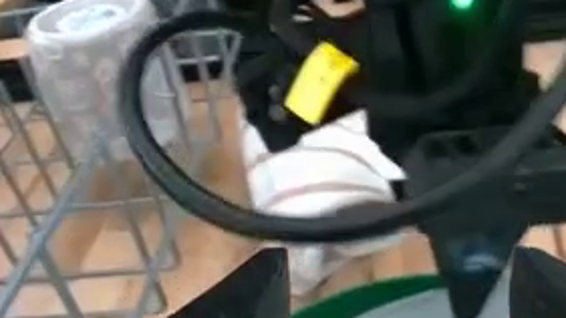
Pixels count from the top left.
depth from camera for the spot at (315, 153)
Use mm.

401 mm

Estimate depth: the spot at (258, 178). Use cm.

42.8 cm

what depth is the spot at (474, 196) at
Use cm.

18.5 cm

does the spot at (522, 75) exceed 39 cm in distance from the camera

nope

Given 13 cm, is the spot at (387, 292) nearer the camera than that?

nope

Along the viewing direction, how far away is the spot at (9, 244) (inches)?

19.1 in

